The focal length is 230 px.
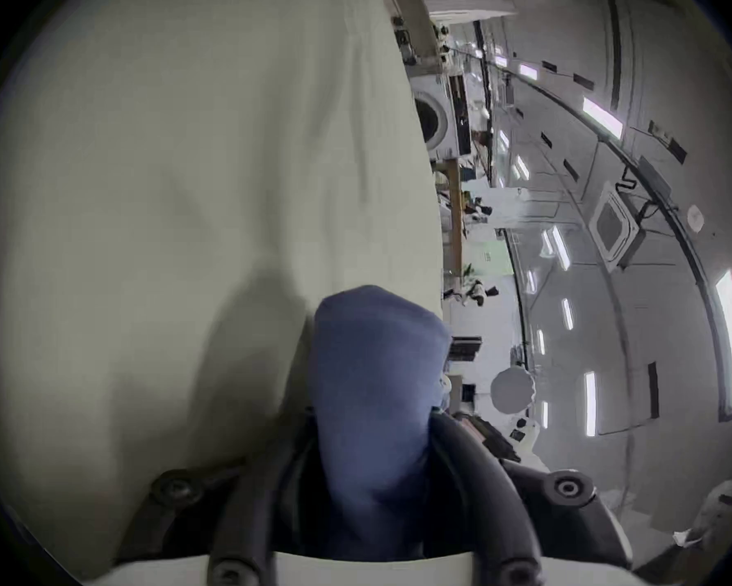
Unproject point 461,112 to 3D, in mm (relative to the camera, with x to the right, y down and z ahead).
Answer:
(565, -1088, 1055)

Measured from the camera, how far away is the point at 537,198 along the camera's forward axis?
5494 millimetres

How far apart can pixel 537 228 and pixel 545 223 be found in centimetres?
36.1

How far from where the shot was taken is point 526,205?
18.849 feet

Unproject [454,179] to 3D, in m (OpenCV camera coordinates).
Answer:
(0.650, -0.841, 1.527)

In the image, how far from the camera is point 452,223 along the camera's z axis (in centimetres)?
190.5

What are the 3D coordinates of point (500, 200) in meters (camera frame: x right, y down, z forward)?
(4.117, -2.873, 6.056)

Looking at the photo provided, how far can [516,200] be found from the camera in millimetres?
5831

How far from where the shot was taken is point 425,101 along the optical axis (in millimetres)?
1059

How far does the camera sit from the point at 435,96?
3.303 ft

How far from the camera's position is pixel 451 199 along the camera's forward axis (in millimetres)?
1686

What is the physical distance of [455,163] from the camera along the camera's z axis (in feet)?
4.663

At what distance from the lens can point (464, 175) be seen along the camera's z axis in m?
1.978
